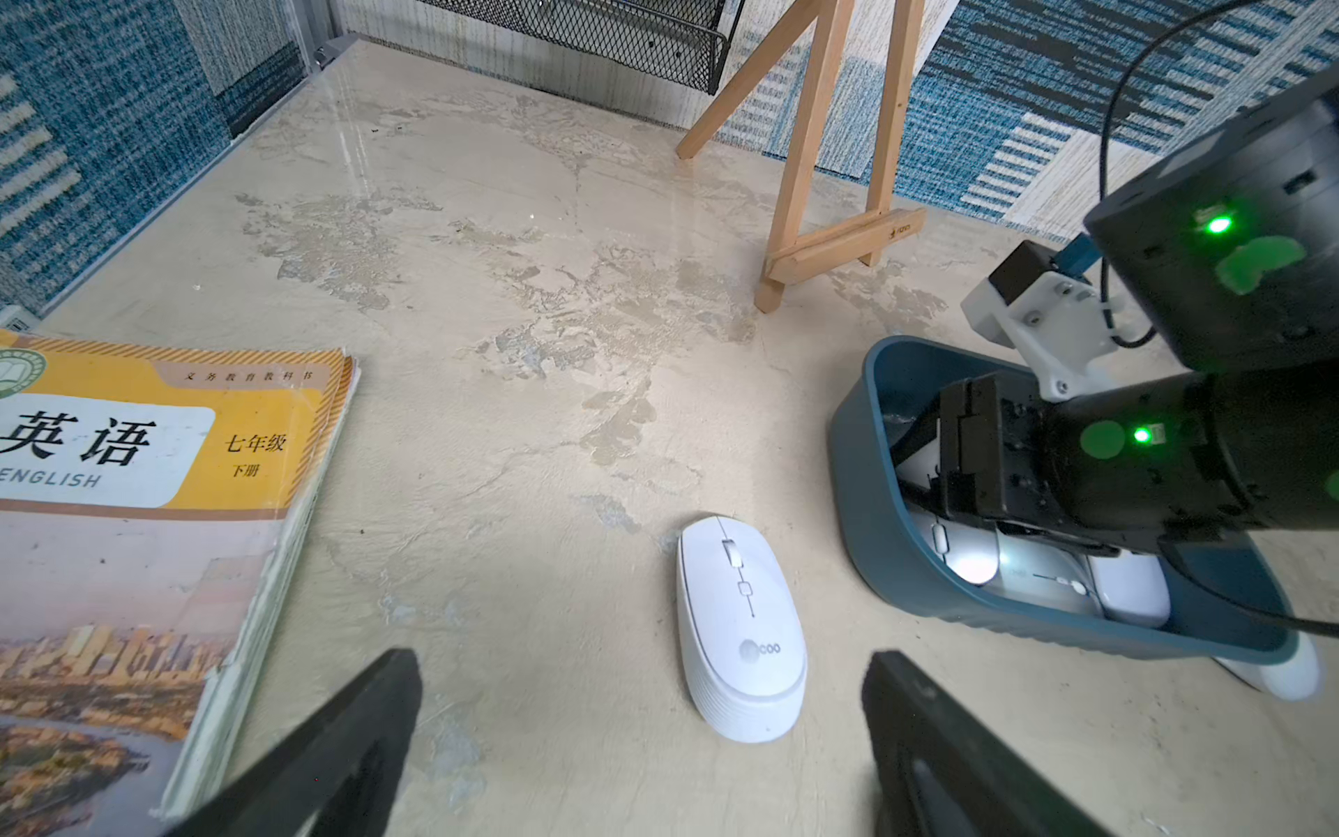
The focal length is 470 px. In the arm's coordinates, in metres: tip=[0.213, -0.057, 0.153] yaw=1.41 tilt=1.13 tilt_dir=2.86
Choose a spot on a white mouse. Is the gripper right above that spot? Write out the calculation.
White mouse: at (741, 640)
Going straight down, the gripper lands at: (569, 731)
Gap right in the picture ≈ 0.070 m
Gap up in the picture ≈ 0.031 m
Picture right, in the arm's axes = (cos(yaw), sin(yaw)) = (cos(1.41), sin(1.41)) = (0.160, 0.987)
Picture up, in the arm's axes = (-sin(yaw), cos(yaw)) = (-0.987, 0.160)
Move = gap right * picture right + gap up * picture up = 0.070 * (0.160, 0.987) + 0.031 * (-0.987, 0.160) = (-0.019, 0.074) m
Goal = tip + move = (0.213, -0.057) + (-0.019, 0.074) = (0.194, 0.017) m
Length of the move = sqrt((-0.019)^2 + 0.074^2) = 0.076 m
Lined up (within 0.02 m)? 0.076 >= 0.02, so no
